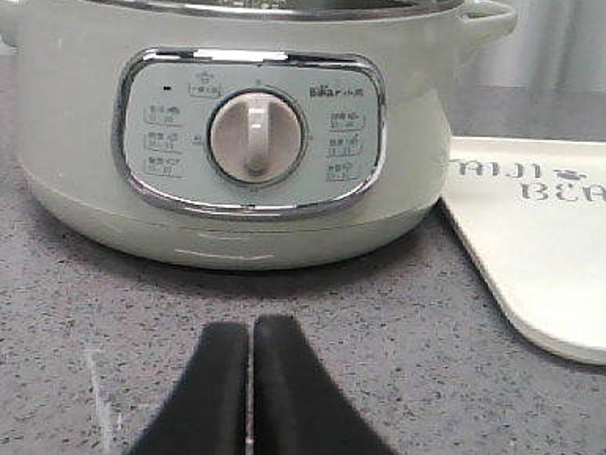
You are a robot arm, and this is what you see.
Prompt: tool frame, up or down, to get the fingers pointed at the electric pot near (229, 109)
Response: Down

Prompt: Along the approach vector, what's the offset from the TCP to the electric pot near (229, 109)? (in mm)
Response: About 205 mm

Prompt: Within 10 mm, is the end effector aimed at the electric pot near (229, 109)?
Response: No

